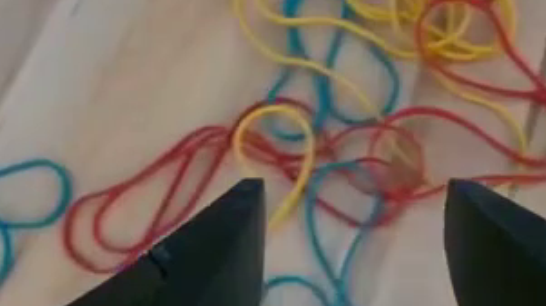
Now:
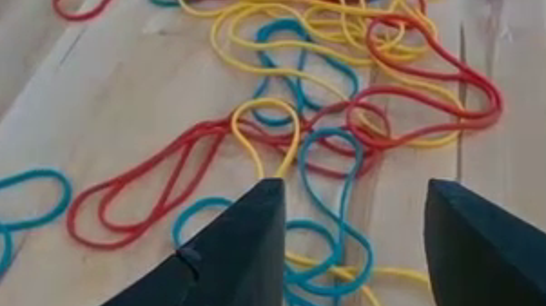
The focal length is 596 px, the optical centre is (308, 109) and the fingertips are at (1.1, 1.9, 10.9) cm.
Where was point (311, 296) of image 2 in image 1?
out of view
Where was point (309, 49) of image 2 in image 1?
[344, 29]
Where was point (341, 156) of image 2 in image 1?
[359, 193]
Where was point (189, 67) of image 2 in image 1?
[205, 37]
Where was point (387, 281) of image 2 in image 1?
out of view
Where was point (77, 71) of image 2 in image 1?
[88, 27]
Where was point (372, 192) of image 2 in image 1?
[386, 252]
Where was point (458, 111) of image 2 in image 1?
[517, 152]
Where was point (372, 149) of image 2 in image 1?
[397, 192]
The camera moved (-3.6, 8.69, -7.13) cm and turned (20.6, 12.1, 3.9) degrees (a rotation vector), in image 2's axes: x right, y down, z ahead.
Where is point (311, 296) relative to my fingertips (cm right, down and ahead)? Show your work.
Match in image 1: out of view, so can't triangulate
Depth: about 22.5 cm
Right of the camera = (x - centre x) * depth / focal length = (311 - 308) * 22.5 / 596 = 0.1 cm
Down from the camera = (y - centre y) * depth / focal length = (296 - 109) * 22.5 / 596 = 7.1 cm
Offset = (right, down, depth) - fingertips = (0.1, 7.1, 22.5) - (1.1, 1.9, 10.9) = (-1.0, 5.2, 11.6) cm
Between the fingers? no
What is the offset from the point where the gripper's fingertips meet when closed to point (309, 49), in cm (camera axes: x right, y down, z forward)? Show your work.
Match in image 1: (344, 29)
Lens distortion: small
Corrected for the turn = (344, 29) rotated by (-20.6, -12.1, -3.9) degrees = (217, 249)
Parallax in y = 249 - 49 = 200 px
Pixels from centre = 249 - 109 = 140 px
Depth = (focal length * move down - pixels from centre * move ahead) / parallax = (596 * 8.69 - 140 * (-7.13)) / 200 = (5179.24 - (-998.2)) / 200 = 6177.44 / 200 = 30.9 cm
Right of the camera = (x - centre x) * depth / focal length = (309 - 308) * 30.9 / 596 = 0.1 cm
Down from the camera = (y - centre y) * depth / focal length = (49 - 109) * 30.9 / 596 = -3.1 cm
Offset = (right, down, depth) - fingertips = (0.1, -3.1, 30.9) - (1.1, 1.9, 10.9) = (-1.0, -5.0, 20.0) cm
Between the fingers? no
